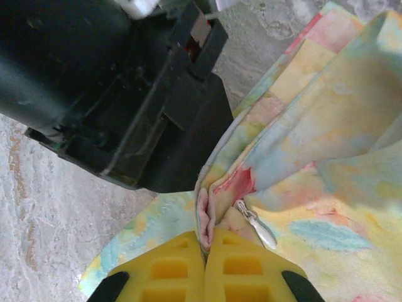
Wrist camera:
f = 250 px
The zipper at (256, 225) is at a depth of 13.2 cm.
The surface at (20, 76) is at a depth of 6.5 cm.
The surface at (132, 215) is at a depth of 17.1 cm.
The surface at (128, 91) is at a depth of 7.7 cm.
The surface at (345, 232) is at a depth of 13.0 cm.
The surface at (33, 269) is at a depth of 17.0 cm.
